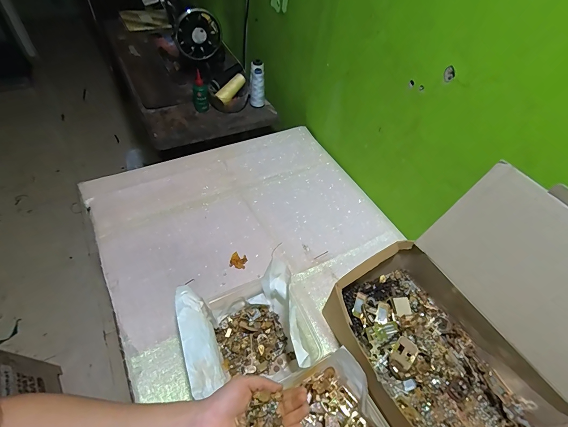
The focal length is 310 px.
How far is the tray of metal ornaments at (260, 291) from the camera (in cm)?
50.4
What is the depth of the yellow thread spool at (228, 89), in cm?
95.0
